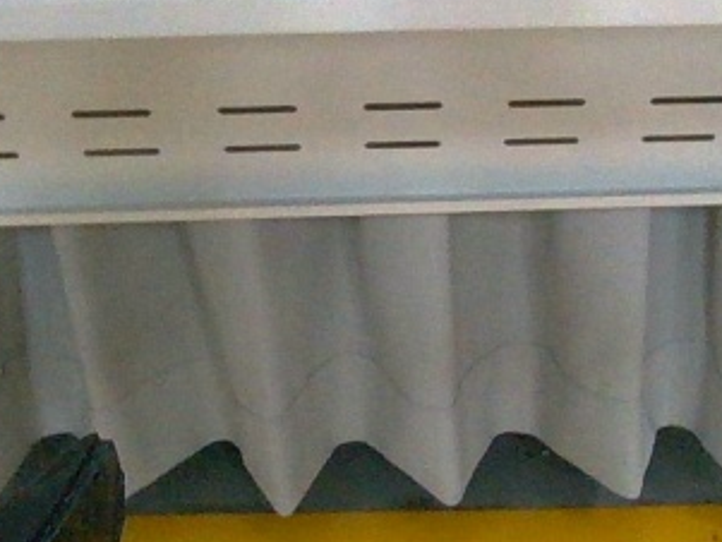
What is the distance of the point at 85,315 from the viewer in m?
0.72

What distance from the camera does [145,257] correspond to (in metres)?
0.74

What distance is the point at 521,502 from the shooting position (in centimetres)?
82.2

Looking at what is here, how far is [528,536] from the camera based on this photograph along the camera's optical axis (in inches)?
31.32

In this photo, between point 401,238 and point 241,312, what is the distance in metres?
0.13

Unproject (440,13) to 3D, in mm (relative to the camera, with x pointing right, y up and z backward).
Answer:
(36, 117, -427)

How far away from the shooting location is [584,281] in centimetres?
70.0

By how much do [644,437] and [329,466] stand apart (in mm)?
263

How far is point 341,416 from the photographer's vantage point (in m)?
0.80

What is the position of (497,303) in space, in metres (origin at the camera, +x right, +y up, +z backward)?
(0.109, -0.025, -0.760)

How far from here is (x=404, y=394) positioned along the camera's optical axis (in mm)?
759

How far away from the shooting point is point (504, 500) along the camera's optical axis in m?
0.82

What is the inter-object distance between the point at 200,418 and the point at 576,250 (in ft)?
1.13

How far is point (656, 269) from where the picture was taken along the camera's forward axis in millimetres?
720

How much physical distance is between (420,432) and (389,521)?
10.1cm

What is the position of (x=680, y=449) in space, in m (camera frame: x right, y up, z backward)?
(0.272, -0.152, -0.811)

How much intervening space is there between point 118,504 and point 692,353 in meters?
0.73

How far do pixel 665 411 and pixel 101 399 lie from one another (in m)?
0.45
